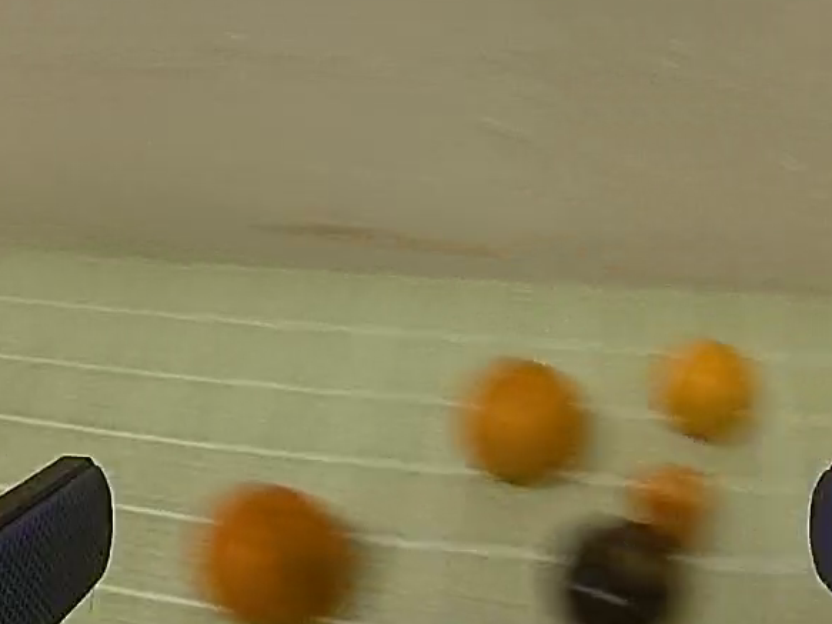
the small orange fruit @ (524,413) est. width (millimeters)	38
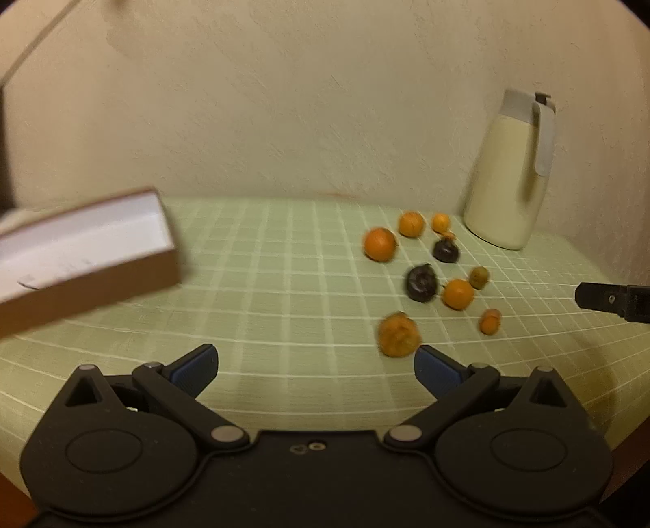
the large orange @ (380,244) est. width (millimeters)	38
